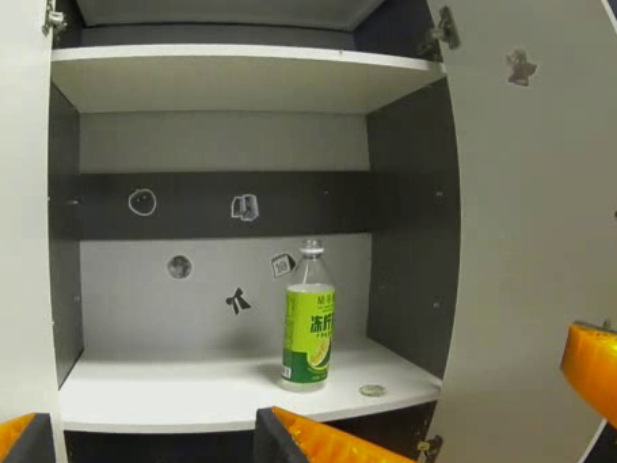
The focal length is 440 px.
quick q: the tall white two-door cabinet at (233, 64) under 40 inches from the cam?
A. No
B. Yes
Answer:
B.
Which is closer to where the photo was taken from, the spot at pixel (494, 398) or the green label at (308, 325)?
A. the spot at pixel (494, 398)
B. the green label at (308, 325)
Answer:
A.
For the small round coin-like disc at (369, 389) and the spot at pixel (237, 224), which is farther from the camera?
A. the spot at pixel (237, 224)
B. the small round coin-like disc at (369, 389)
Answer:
A.
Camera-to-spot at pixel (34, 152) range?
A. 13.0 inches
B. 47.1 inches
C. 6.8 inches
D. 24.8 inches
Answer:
A.
